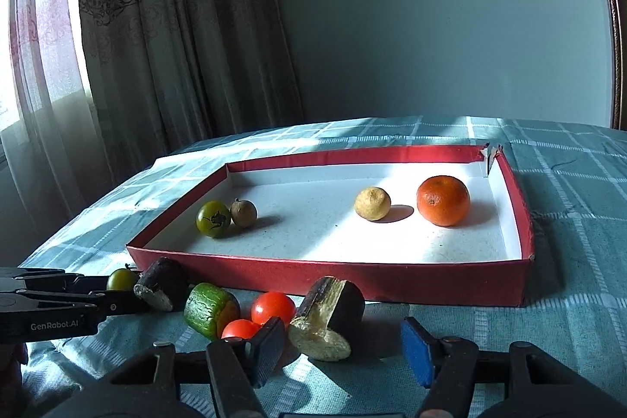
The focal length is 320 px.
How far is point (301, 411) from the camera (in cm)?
14.1
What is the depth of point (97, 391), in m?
0.053
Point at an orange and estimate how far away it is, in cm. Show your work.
Location: (442, 195)
Endpoints: (416, 201), (470, 201)
Apparent span = 470 - 416 = 54 px
True span ~ 4.2 cm
Distance from the camera = focal length * true span / apparent span = 320 * 4.2 / 54 = 24.9 cm
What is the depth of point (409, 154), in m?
0.321
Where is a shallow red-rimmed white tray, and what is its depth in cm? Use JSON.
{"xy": [308, 234], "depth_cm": 27.1}
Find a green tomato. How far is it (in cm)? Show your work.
Location: (214, 214)
Endpoints: (203, 234), (223, 203)
Apparent span = sqrt((223 - 203)**2 + (234 - 203)**2) = 37 px
True span ~ 3.4 cm
Distance from the camera = focal length * true span / apparent span = 320 * 3.4 / 37 = 29.4 cm
